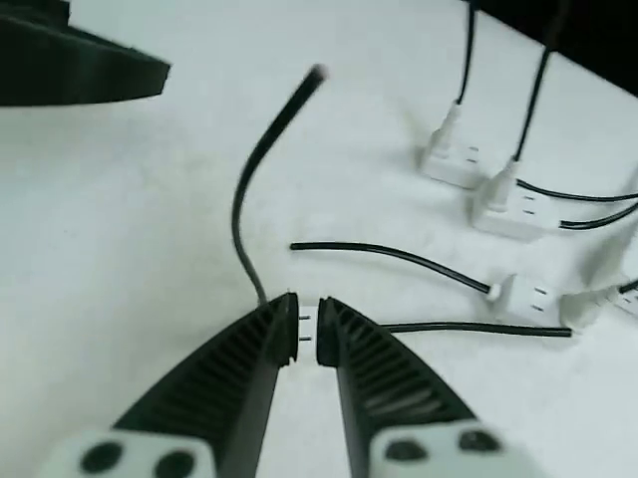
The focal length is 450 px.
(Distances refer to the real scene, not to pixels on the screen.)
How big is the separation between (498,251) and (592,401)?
10.0cm

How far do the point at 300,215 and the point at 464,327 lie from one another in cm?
12.3

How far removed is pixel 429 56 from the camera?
0.400 meters

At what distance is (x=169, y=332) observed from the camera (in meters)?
0.255

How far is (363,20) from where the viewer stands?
42.2 cm

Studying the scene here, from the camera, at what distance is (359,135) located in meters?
0.343

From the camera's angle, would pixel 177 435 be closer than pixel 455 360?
Yes

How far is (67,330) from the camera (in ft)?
0.823

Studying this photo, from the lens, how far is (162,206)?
29.6 cm

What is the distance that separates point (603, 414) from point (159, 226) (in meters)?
0.283

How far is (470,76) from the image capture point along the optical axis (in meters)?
0.390

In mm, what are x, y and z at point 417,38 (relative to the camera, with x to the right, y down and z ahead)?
(94, -177, 414)

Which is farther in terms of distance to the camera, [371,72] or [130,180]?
[371,72]

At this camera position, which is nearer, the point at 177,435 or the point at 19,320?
the point at 177,435

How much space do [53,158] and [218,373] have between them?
0.899 ft

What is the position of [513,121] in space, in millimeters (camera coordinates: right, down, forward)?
(161, -89, 367)

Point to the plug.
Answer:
(306, 330)

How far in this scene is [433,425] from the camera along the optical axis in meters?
0.080
